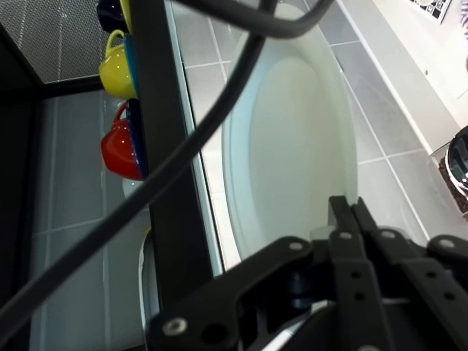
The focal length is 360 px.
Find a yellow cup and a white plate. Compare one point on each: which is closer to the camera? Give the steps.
Yellow cup: at (116, 78), depth ~ 57.3 cm
White plate: at (289, 137), depth ~ 22.5 cm
Compare the depths: 22.5 < 57.3
Closer to the camera: white plate
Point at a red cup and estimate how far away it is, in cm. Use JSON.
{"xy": [118, 154], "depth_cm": 49.0}
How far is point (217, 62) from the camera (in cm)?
99.3
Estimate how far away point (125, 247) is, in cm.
68.6
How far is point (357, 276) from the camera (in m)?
0.096
